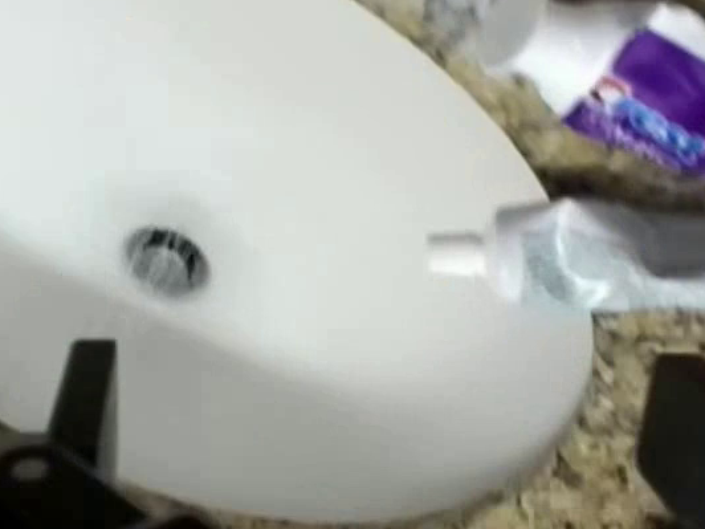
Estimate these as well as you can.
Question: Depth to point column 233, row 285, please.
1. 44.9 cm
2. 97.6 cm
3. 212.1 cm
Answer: 1.

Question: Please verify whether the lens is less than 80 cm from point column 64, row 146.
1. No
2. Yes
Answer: 2.

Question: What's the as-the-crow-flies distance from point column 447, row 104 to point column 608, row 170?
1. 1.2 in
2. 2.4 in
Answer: 2.

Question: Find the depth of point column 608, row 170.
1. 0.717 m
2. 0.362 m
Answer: 2.

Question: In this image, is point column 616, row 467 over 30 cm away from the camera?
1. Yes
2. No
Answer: 1.

